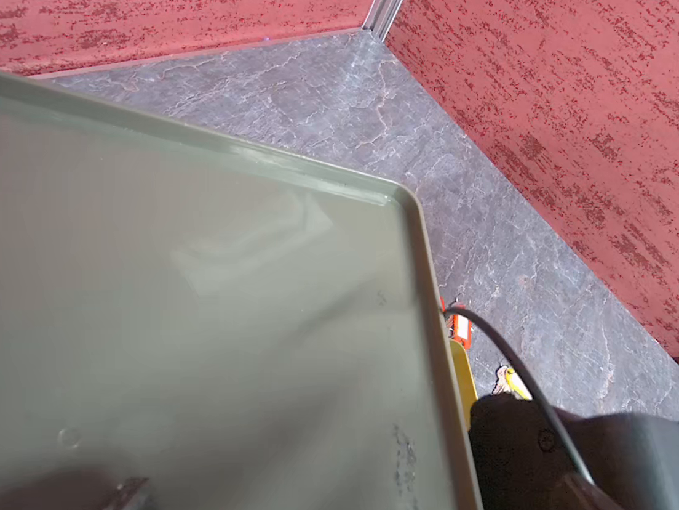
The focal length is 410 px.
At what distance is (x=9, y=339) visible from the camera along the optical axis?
0.106 metres

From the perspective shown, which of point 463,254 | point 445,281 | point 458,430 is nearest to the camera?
point 458,430

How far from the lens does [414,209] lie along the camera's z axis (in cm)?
17.8

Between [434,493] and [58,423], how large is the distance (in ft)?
0.344

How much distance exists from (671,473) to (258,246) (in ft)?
0.438

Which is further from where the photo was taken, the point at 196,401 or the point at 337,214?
the point at 337,214

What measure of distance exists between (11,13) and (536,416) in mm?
491

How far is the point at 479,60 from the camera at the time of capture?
26.11 inches

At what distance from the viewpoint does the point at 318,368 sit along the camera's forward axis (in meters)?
0.132

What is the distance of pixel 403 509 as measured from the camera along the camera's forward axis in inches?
4.73

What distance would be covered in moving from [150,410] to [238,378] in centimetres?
2.4

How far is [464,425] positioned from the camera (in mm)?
135

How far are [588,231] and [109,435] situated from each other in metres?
0.717

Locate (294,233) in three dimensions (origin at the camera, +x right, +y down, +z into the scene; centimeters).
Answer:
(-1.6, -0.7, 15.4)

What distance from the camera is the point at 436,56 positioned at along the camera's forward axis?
0.708 metres

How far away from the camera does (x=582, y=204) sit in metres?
0.640

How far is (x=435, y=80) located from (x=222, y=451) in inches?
28.71

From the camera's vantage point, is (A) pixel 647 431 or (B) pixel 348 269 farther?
(B) pixel 348 269

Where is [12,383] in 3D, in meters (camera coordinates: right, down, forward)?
(-0.078, 0.029, 0.101)

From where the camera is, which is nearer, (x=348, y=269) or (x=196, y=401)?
(x=196, y=401)

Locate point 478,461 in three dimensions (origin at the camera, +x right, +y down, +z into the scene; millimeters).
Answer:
(50, 69, 146)

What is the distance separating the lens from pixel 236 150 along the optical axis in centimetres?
16.0

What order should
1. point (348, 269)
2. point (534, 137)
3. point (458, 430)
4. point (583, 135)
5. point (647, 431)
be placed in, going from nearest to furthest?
point (647, 431) < point (458, 430) < point (348, 269) < point (583, 135) < point (534, 137)
